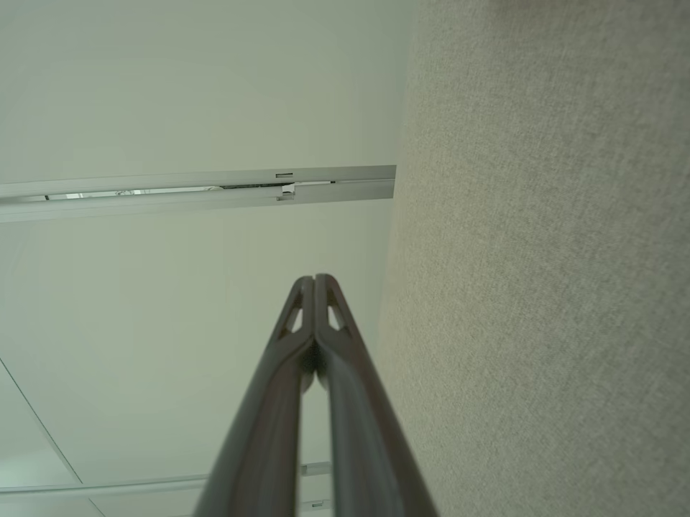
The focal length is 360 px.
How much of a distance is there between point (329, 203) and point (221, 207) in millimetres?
230

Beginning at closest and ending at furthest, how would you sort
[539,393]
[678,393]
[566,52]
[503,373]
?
[678,393]
[566,52]
[539,393]
[503,373]

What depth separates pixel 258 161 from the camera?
0.710 meters

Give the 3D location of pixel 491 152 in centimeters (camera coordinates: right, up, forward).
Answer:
(8.8, 6.4, 22.4)

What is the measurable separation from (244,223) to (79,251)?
0.363m

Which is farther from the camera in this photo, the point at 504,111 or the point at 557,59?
the point at 504,111

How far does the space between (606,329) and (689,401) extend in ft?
0.116

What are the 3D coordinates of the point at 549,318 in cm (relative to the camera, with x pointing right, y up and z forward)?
(9.9, -2.9, 18.4)

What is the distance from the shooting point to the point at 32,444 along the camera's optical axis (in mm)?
932

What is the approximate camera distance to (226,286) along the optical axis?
0.816 metres

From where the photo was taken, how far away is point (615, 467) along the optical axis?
0.153 m

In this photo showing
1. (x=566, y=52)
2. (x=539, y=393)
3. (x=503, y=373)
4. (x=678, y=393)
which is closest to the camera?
(x=678, y=393)

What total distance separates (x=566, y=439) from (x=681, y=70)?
15.7 cm

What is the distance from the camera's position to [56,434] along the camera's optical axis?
93.5 centimetres

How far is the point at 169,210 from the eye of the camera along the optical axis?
2.303ft

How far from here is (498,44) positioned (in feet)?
0.701

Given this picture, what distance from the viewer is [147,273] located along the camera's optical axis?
0.757 meters

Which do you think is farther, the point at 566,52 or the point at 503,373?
the point at 503,373

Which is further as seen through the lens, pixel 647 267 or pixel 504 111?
pixel 504 111

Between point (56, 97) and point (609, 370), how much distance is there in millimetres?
839

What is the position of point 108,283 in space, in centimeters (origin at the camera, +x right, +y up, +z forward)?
(-53.9, -5.9, 74.7)

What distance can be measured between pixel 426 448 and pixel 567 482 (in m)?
0.180

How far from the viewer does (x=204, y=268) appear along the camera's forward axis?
78.3 centimetres
